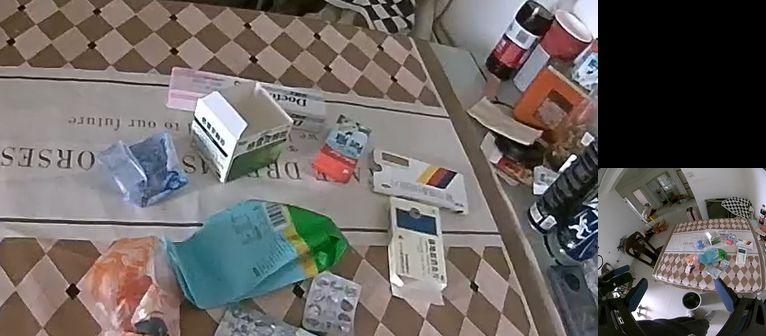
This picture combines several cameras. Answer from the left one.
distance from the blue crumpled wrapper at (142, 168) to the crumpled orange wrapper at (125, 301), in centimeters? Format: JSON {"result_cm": 18.0}
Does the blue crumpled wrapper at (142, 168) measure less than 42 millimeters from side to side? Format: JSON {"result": false}
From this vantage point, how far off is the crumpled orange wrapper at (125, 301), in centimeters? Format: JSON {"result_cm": 47.6}
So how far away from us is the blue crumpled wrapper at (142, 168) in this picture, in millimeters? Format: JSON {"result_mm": 601}
